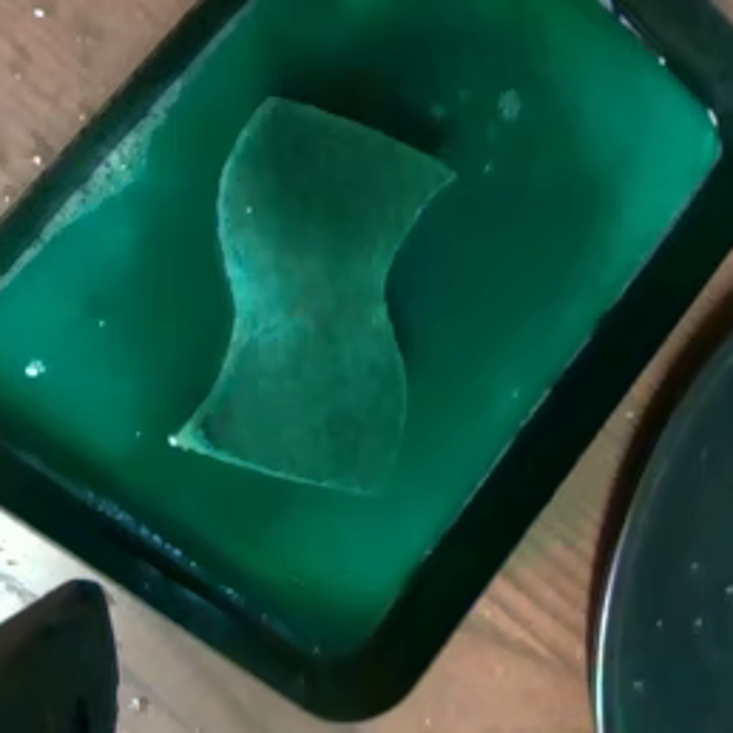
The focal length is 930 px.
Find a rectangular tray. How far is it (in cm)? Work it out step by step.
Location: (342, 686)
Edges: (141, 69), (609, 410)
Apparent span = sqrt((609 - 141)^2 + (410 - 69)^2) = 579 px
True span: about 19.5 cm
Depth = focal length * true span / apparent span = 930 * 19.5 / 579 = 31.3 cm
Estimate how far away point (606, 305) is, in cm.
35.5
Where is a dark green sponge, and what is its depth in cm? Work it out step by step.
Location: (330, 188)
Edges: (279, 474), (346, 120)
Apparent span = sqrt((346 - 279)^2 + (474 - 120)^2) = 360 px
True span: about 11.6 cm
Depth = focal length * true span / apparent span = 930 * 11.6 / 360 = 30.0 cm
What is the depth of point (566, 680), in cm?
36.1
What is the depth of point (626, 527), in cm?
35.0
